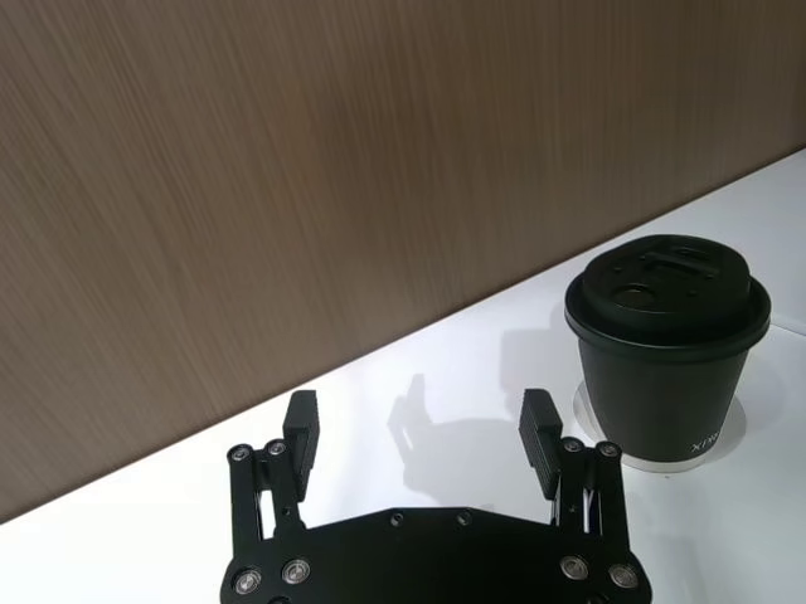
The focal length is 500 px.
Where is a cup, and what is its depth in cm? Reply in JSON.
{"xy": [668, 352], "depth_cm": 20.7}
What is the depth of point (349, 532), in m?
0.118
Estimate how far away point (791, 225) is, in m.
0.446
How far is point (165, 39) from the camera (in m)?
0.276
